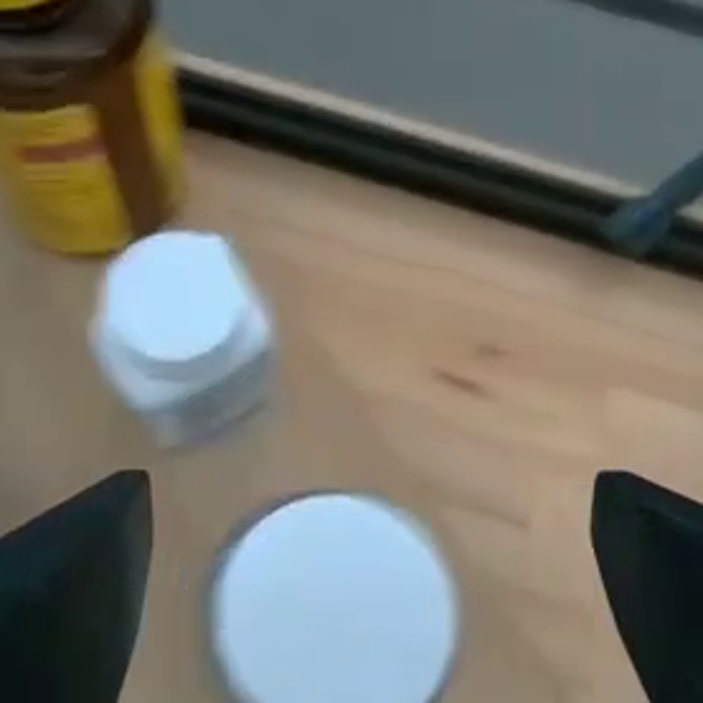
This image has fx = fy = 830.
Up or down: where is the white-capped bottle at (183,341) in the image relative to the amber yellow-capped bottle at (31,11)?
Down

For a robot that picked up the amber yellow-capped bottle at (31,11), which way would it carry it to reach the white-capped bottle at (183,341), left or right in the frame?
Right

Given a 30 mm finger opening, is the white-capped bottle at (183,341) narrow enough? True or false?
False

